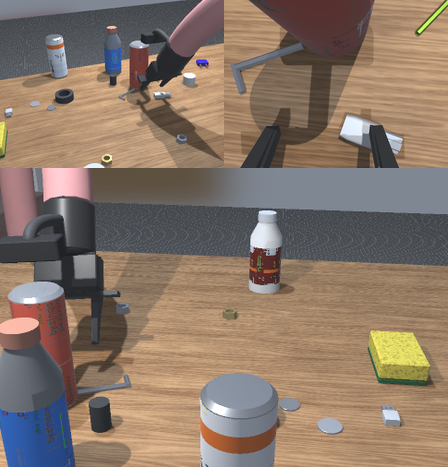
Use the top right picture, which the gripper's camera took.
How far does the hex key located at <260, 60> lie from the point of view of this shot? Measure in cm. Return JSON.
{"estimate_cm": 14.8}
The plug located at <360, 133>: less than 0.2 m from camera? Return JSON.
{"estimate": true}
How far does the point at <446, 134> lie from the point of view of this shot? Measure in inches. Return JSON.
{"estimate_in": 5.5}
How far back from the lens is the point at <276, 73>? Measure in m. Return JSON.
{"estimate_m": 0.152}
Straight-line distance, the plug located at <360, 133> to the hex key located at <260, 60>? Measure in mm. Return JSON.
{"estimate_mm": 93}
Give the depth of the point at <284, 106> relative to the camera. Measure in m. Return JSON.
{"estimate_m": 0.152}
